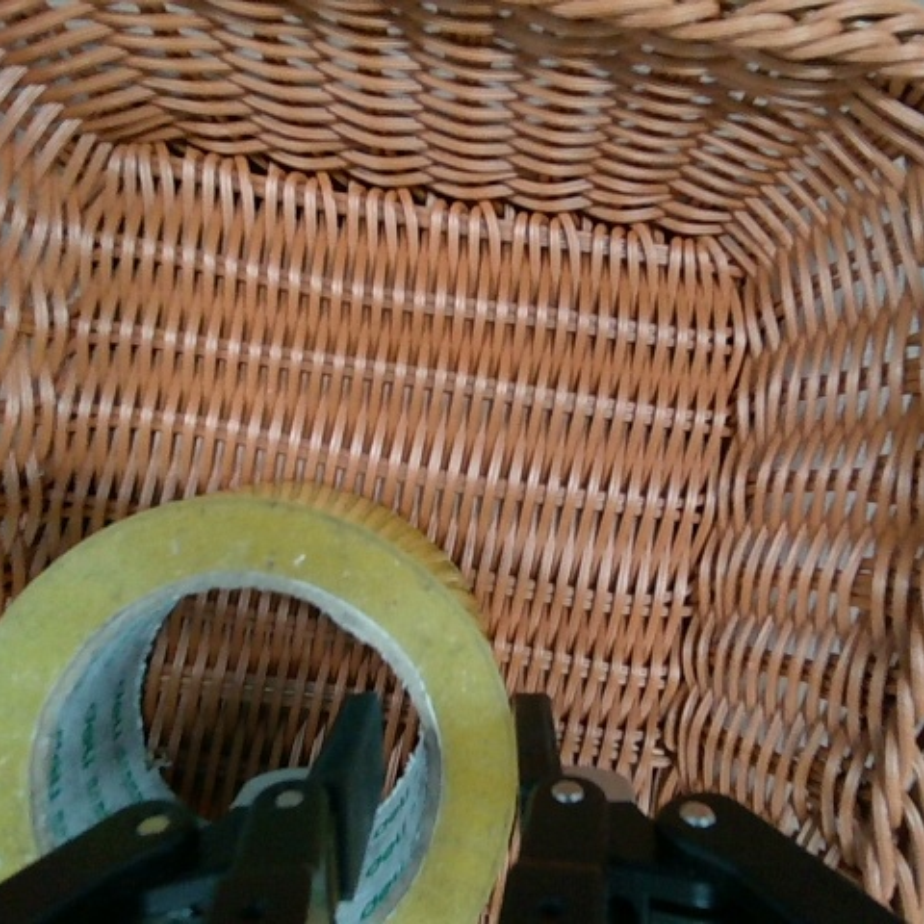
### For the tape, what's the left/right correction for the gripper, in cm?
7.6 cm to the left

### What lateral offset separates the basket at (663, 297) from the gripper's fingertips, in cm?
5.6 cm to the right

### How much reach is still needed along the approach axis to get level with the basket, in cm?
4.6 cm

